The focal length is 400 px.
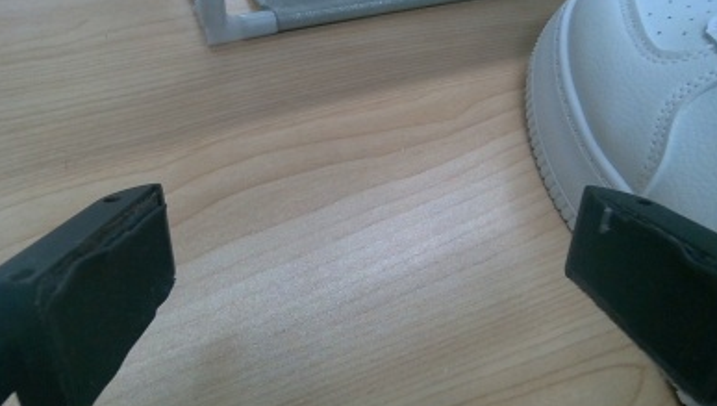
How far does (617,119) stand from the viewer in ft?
0.488

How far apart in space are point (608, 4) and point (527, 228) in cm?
9.9

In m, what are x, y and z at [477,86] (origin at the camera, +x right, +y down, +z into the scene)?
(0.060, -0.059, 0.205)

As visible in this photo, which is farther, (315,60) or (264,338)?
(315,60)

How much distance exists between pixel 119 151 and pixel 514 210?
0.526 feet

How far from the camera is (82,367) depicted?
0.060 meters

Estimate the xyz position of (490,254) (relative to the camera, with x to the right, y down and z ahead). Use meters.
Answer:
(0.050, 0.020, 0.156)

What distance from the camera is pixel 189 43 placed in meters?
0.189

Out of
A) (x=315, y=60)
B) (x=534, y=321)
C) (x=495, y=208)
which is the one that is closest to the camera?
(x=534, y=321)

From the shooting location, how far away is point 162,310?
0.412 feet

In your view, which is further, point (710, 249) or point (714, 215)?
point (714, 215)

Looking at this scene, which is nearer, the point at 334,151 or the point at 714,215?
the point at 714,215

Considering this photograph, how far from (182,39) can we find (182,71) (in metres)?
0.022

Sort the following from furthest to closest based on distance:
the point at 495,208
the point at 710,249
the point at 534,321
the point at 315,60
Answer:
the point at 315,60 > the point at 495,208 > the point at 534,321 > the point at 710,249

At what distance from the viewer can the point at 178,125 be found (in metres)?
0.163

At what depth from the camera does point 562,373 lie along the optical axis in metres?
0.137

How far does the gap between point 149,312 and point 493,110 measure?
6.86 inches

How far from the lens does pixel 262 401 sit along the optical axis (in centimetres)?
11.8

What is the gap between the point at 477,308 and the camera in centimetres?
14.4

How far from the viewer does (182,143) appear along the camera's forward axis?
0.159 meters

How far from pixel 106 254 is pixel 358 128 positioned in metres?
0.127

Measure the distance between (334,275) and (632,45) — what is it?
0.461ft

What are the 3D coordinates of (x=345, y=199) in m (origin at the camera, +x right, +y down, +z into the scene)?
(-0.005, -0.001, 0.158)
